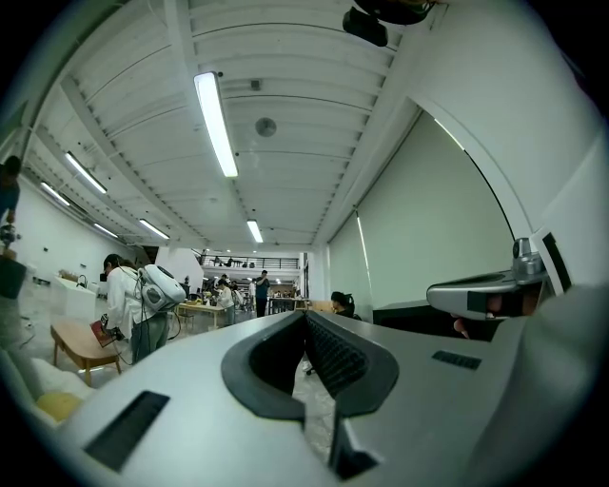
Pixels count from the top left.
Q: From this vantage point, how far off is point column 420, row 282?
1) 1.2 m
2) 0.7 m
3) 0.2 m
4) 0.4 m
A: 1) 1.2 m
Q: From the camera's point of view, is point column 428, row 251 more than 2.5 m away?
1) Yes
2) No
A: 2) No
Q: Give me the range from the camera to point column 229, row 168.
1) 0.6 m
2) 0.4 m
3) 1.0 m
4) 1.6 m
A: 4) 1.6 m
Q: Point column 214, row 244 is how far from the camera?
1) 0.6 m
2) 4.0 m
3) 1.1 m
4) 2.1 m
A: 2) 4.0 m
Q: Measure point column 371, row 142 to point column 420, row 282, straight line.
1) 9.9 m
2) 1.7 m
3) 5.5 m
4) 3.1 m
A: 2) 1.7 m
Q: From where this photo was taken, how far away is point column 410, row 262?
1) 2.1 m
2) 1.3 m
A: 2) 1.3 m
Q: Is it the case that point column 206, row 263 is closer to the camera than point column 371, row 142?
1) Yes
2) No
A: 2) No
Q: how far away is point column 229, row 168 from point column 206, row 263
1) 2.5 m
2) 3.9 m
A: 2) 3.9 m
